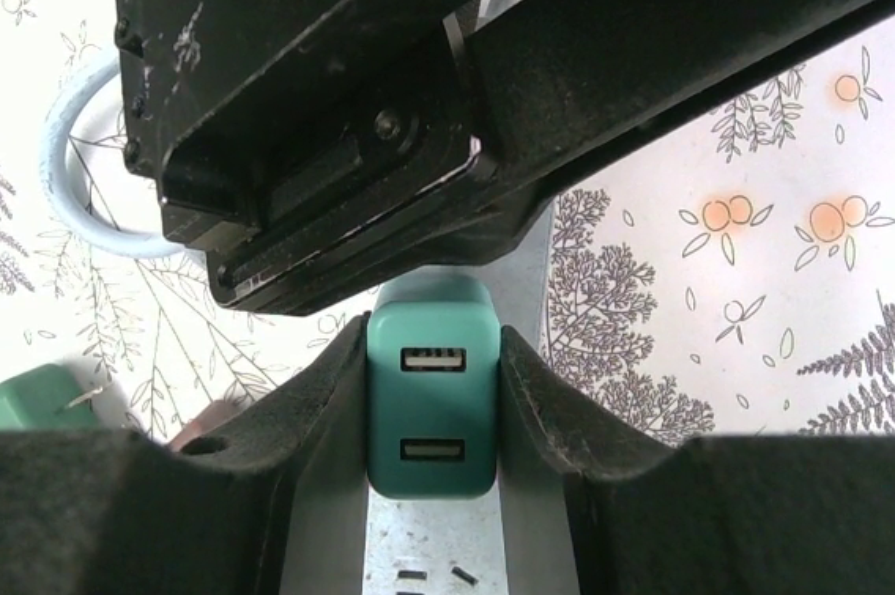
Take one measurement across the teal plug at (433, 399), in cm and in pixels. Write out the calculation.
Real span ≈ 4.3 cm
Endpoints: (433, 280), (433, 498)
Span in pixels = 498 − 280 = 218 px
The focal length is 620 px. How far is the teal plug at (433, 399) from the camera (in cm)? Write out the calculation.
Depth = focal length × real span / span in pixels = 620 × 4.3 / 218 = 12.2 cm
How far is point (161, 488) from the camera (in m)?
0.041
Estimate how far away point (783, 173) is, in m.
0.197
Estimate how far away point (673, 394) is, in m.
0.199
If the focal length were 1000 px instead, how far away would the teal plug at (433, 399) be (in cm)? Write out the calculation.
Depth = focal length × real span / span in pixels = 1000 × 4.3 / 218 = 19.7 cm
